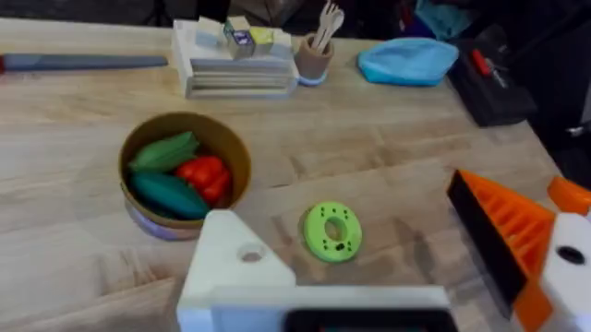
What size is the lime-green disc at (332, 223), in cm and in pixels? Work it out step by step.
Real span: about 8.7 cm
Edges: (332, 202), (332, 262)
Span in pixels = 262 - 202 = 60 px
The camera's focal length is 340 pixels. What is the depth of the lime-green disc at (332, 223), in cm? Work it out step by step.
Depth = focal length * real span / span in pixels = 340 * 8.7 / 60 = 49.3 cm
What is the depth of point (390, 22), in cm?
227.0
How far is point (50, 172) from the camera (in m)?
0.399
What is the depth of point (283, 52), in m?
0.547
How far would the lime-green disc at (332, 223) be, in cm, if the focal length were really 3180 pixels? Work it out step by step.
Depth = focal length * real span / span in pixels = 3180 * 8.7 / 60 = 461.1 cm
